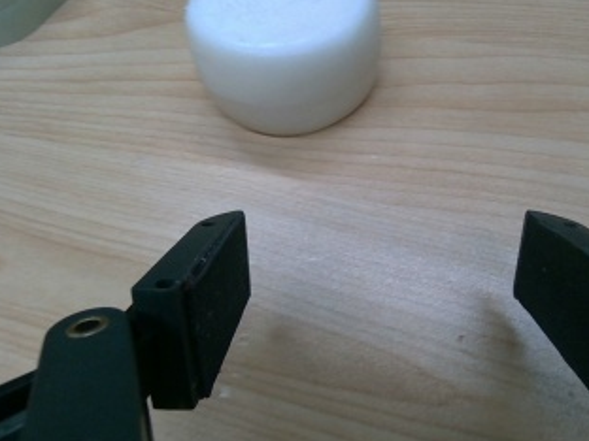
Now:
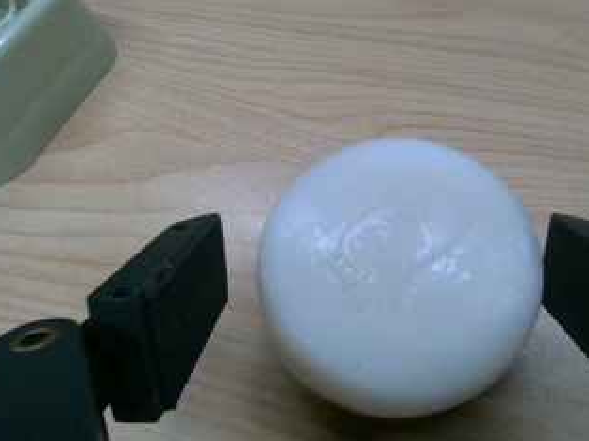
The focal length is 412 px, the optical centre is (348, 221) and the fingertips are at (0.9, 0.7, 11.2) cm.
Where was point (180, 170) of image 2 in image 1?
[147, 27]
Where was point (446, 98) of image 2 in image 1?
out of view
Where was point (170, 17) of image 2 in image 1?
out of view
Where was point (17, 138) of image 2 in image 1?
[23, 5]
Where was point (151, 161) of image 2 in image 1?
[125, 23]
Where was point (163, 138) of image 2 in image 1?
[135, 10]
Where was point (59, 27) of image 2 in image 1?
out of view
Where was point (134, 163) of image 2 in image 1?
[113, 25]
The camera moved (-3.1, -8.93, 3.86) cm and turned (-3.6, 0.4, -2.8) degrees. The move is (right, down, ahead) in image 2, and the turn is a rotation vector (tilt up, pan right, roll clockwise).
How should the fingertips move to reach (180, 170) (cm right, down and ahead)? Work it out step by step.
Match in image 1: (147, 27)
Lens distortion: small
Without the rotation = (147, 27) rotated by (3.6, -0.4, 2.8) degrees = (147, -17)
Disparity in y = -17 - 170 = -187 px
Pixels from centre = -17 - 221 = -238 px
Depth = (focal length * move down - pixels from centre * move ahead) / disparity = (412 * (-8.93) - (-238) * 3.86) / (-187) = (-3679.16 - (-918.68)) / (-187) = -2760.48 / (-187) = 14.8 cm
Right of the camera = (x - centre x) * depth / focal length = (180 - 348) * 14.8 / 412 = -6.0 cm
Down from the camera = (y - centre y) * depth / focal length = (170 - 221) * 14.8 / 412 = -1.8 cm
From the fingertips = (right, down, depth) - fingertips = (-6.0, -1.8, 14.8) - (0.9, 0.7, 11.2) = (-6.9, -2.5, 3.6) cm
Between the fingers? no
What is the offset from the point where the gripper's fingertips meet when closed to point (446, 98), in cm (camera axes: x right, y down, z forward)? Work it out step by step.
Match in image 1: out of view, so can't triangulate
Estimated depth: about 15.6 cm
Right of the camera = (x - centre x) * depth / focal length = (446 - 348) * 15.6 / 412 = 3.7 cm
Down from the camera = (y - centre y) * depth / focal length = (98 - 221) * 15.6 / 412 = -4.7 cm
From the fingertips = (right, down, depth) - fingertips = (3.7, -4.7, 15.6) - (0.9, 0.7, 11.2) = (2.8, -5.4, 4.4) cm
Between the fingers? no
